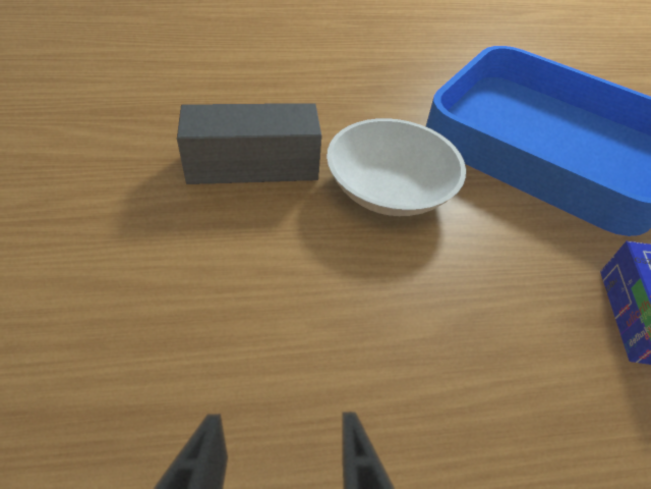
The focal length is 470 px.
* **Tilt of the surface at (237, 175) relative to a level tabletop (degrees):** 90°
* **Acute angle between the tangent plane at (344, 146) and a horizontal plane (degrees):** 61°
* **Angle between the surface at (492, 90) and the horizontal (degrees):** 0°
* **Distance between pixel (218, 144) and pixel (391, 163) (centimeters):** 12 centimeters
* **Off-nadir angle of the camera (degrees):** 41°
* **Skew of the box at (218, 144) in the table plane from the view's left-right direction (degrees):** 7°
